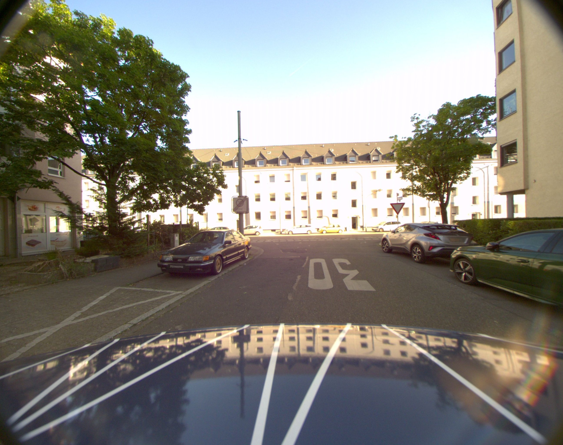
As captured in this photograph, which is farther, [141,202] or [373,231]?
[373,231]

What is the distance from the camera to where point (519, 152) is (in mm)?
10450

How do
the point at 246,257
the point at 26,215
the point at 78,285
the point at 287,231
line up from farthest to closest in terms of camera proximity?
the point at 287,231
the point at 26,215
the point at 246,257
the point at 78,285

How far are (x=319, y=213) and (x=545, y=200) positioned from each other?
2441 centimetres

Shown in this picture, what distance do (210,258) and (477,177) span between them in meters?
43.5

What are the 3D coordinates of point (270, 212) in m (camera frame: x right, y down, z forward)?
(-1.99, -2.07, 33.34)

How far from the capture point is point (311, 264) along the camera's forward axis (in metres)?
7.96

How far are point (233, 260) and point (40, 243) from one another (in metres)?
13.0

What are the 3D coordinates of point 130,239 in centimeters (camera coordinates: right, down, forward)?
(-565, 54, 735)

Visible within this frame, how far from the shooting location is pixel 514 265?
368cm

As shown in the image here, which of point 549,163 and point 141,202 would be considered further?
point 141,202

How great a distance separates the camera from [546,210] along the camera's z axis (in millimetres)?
9480

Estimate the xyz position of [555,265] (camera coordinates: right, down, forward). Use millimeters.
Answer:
(4316, 651, 3129)

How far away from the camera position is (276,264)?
27.3 feet

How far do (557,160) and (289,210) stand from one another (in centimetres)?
2642

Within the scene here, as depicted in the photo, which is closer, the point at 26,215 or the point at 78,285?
the point at 78,285

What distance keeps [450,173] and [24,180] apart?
70.1 ft

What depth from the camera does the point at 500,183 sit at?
1153 centimetres

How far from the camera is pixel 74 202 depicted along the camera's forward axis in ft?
43.3

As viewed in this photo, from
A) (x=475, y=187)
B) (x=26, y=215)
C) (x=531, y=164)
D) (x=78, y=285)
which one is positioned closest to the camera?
(x=78, y=285)

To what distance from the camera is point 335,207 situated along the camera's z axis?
32.6 m

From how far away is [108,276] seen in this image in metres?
6.53

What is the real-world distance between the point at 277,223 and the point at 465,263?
94.0 feet
